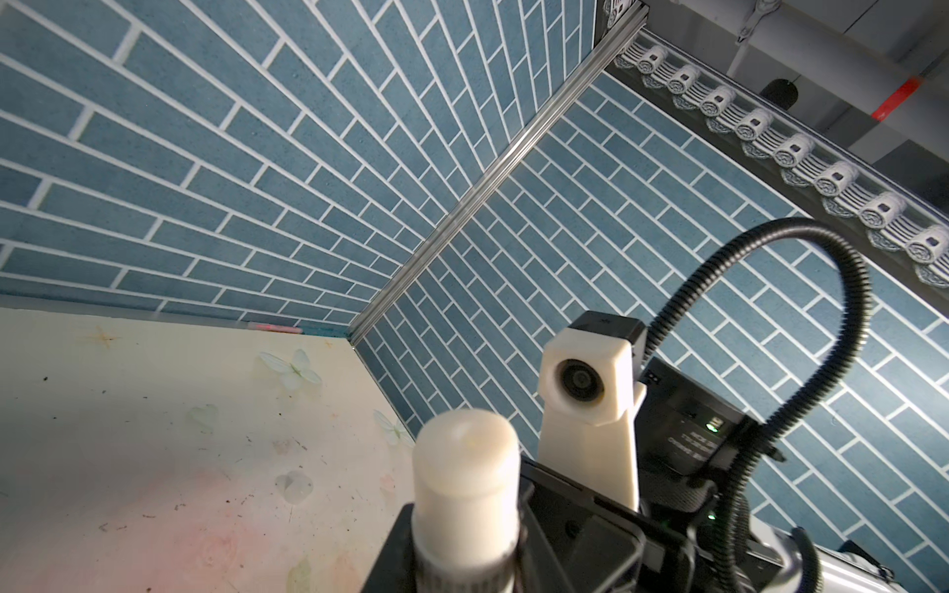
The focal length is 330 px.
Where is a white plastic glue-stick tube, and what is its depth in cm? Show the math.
Location: (466, 455)
Endpoints: (415, 501), (516, 501)
Size in the image = 516 - 415 = 101 px
Real size ≈ 2.1 cm
Distance from the camera = focal length * real size / size in the image = 330 * 2.1 / 101 = 6.9 cm
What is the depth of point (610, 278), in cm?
68.6
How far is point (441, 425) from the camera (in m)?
0.074
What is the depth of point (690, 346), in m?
0.628
